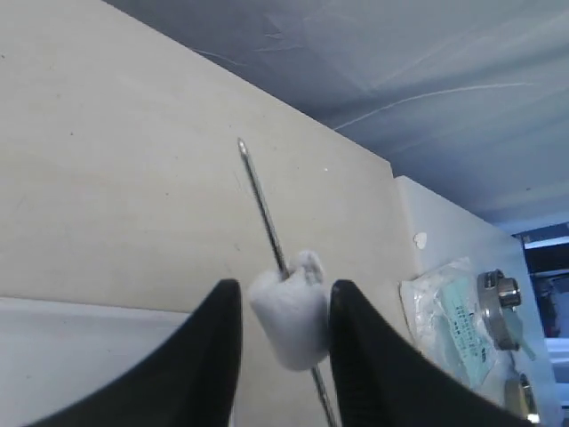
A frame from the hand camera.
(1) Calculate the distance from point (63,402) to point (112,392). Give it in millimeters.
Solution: ~234 millimeters
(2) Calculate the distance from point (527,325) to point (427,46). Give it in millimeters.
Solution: ~1299 millimeters
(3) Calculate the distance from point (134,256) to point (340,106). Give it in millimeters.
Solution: ~615 millimeters
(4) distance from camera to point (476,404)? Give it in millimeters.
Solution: ~65 millimeters
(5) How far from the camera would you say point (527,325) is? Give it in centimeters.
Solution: ~159.5 centimeters
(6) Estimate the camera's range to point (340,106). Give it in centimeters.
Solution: ~86.0 centimeters
